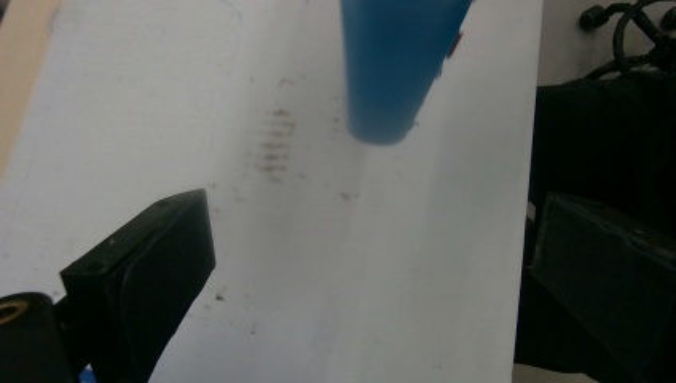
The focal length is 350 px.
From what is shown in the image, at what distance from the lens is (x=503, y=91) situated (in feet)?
1.09

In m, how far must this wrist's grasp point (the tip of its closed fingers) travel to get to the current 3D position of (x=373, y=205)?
0.20

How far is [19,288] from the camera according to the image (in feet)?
1.04

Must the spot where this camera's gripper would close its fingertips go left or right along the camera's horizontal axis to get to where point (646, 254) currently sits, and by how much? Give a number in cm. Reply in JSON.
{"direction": "right", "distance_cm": 4.1}

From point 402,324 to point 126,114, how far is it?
33.4cm

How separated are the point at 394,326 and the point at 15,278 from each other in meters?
0.35

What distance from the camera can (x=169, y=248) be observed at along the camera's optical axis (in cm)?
7.7

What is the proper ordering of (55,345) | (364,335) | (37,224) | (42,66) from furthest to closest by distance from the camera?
(42,66) → (37,224) → (364,335) → (55,345)

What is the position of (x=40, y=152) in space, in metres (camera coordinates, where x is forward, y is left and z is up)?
(0.343, 0.298, 0.039)

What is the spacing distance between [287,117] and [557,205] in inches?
11.45

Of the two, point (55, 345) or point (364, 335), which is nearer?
point (55, 345)

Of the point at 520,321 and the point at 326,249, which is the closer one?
the point at 326,249

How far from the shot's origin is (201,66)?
353 mm

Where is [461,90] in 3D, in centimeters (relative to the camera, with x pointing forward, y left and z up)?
(33.5, -12.0, 9.9)

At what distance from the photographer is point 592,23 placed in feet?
3.34

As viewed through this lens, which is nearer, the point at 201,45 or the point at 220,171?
the point at 220,171

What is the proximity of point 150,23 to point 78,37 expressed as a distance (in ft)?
0.26

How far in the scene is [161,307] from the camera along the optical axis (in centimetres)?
7.4

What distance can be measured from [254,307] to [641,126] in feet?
1.58

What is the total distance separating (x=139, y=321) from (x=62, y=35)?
17.31 inches

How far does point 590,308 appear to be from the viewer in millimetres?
69

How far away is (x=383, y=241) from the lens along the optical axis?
310mm

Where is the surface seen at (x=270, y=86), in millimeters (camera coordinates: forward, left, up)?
(345, 68, 104)

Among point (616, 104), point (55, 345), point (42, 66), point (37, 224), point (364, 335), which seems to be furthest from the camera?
point (616, 104)

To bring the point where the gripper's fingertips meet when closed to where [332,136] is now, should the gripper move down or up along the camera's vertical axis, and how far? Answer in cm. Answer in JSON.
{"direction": "up", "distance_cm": 6.0}

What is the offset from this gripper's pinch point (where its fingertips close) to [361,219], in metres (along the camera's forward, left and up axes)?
(0.202, -0.011, -0.018)

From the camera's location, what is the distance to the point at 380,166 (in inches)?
12.76
